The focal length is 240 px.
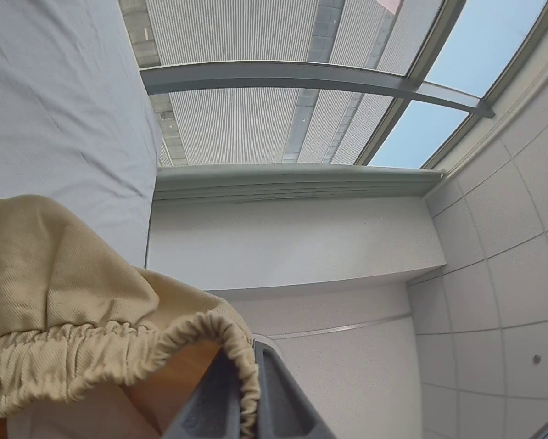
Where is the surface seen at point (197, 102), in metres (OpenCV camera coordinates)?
(-0.433, -0.685, 1.251)

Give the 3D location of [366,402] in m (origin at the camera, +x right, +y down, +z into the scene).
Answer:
(1.100, 2.043, 2.221)

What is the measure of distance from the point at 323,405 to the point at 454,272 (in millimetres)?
1923

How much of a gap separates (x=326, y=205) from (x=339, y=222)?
199 mm

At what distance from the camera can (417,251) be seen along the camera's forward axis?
2.241 metres

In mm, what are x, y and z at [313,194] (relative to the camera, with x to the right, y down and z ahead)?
(354, -220, 2141)

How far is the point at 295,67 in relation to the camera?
1.211m

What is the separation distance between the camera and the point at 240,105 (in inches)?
52.89

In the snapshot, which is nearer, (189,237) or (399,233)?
(189,237)

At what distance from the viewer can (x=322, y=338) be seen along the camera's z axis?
7.968ft

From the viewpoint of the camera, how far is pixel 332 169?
6.219 feet

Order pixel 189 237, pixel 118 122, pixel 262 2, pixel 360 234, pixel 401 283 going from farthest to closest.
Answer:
pixel 401 283, pixel 360 234, pixel 189 237, pixel 262 2, pixel 118 122

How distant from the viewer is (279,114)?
1.463 meters

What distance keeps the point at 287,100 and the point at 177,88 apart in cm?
65.4

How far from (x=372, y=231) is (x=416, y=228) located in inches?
22.34

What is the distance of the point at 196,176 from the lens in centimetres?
168.1

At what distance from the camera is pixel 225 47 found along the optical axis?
3.505ft

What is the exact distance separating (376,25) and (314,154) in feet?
3.384

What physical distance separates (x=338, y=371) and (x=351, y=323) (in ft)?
1.780

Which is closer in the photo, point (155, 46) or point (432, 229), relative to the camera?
point (155, 46)

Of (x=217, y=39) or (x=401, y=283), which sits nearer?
(x=217, y=39)

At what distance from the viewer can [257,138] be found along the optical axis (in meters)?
1.627

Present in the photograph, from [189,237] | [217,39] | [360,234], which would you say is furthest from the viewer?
[360,234]
